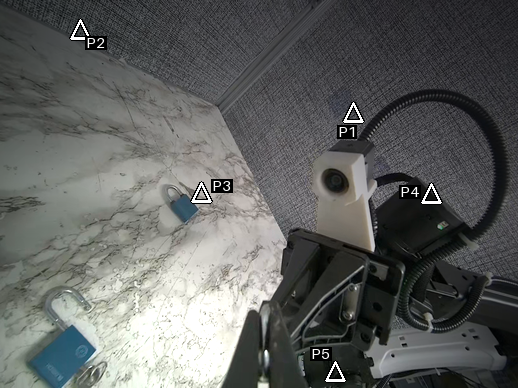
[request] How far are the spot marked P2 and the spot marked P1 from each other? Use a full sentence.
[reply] The spot marked P2 and the spot marked P1 sit about 0.689 meters from each other.
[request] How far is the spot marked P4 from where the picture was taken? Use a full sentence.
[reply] The spot marked P4 has a depth from the camera of 0.199 meters.
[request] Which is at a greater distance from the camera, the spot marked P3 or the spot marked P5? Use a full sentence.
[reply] Between the spot marked P3 and the spot marked P5, the more distant from the lens is the spot marked P3.
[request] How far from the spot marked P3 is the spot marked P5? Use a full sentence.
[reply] From the spot marked P5 to the spot marked P3 it is 0.412 meters.
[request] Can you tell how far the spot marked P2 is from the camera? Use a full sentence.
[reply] The camera is separated from the spot marked P2 by 0.449 meters.
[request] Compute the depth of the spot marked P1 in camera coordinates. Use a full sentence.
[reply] The range from the camera to the spot marked P1 is 0.670 meters.
